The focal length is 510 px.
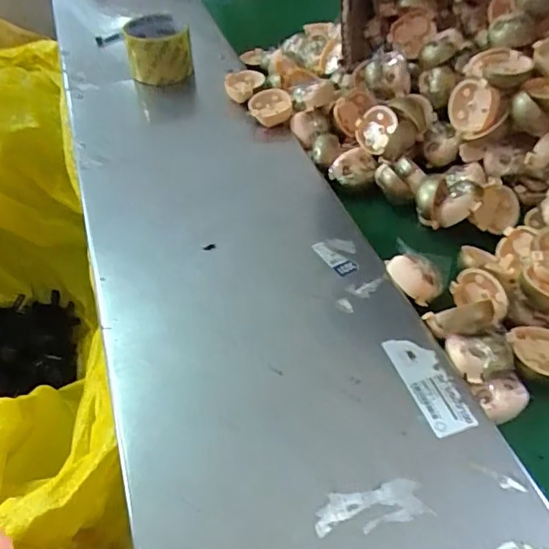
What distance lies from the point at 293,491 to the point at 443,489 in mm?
92

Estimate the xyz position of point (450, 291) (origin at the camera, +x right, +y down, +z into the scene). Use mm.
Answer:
(149, 14, 436)

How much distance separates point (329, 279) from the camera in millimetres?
428

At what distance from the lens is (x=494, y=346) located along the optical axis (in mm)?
374

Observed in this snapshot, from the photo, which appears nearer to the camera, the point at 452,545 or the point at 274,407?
the point at 452,545

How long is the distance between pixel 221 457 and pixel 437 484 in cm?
13.6

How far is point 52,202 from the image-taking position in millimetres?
839

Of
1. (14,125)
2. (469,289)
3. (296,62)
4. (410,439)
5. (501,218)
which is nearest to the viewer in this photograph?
(410,439)

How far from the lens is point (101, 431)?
0.484 meters

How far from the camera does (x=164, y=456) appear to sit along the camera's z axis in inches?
12.95

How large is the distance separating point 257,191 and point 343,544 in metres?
0.315

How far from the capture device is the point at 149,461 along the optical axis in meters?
0.326

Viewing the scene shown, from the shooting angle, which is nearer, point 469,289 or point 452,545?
point 452,545

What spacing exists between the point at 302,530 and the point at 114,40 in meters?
0.681

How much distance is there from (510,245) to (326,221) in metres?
0.164

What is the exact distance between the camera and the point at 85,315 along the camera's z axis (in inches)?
35.94

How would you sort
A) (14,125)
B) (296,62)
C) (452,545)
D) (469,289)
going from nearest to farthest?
(452,545), (469,289), (296,62), (14,125)

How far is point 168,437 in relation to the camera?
0.338 metres

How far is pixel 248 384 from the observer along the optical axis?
0.360 m

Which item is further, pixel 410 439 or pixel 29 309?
pixel 29 309

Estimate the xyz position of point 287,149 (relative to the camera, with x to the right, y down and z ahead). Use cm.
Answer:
(1.4, -13.8, 56.0)

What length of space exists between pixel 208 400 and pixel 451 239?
11.03 inches

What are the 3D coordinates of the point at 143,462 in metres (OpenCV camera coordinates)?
(-0.084, 0.121, 0.326)
